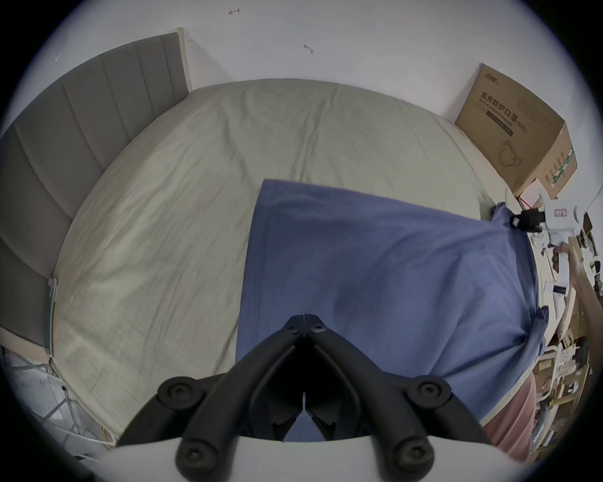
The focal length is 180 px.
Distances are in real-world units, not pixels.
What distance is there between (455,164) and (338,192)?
41.6 centimetres

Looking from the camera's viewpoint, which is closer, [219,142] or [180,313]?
[180,313]

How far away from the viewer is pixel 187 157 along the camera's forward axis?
27.2cm

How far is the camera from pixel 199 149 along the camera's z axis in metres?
0.28

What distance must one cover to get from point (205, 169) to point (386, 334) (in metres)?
0.34

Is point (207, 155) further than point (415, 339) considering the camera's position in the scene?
Yes

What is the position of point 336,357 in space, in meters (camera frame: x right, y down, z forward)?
(0.014, 0.047, 0.063)

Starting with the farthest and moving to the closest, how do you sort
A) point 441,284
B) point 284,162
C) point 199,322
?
point 284,162 > point 441,284 > point 199,322

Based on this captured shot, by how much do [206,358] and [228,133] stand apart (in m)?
0.38

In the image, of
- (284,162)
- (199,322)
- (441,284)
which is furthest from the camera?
(284,162)

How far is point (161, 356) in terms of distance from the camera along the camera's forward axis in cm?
12.4

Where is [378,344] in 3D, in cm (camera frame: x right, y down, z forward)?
(7.9, 10.7, 15.7)

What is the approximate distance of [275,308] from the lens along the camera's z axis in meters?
0.17

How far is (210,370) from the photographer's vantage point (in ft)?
0.42

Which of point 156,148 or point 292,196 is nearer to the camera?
point 292,196

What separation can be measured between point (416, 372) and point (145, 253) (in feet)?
1.16

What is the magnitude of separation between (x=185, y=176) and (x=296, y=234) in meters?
0.21

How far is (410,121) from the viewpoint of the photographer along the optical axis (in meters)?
0.47

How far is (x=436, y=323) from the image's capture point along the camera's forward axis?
6.43 inches

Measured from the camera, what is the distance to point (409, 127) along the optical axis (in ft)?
1.39

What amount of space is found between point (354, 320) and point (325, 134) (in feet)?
1.11

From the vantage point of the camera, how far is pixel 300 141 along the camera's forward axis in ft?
1.00

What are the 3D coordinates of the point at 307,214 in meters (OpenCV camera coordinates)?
(0.007, -0.031, 0.217)
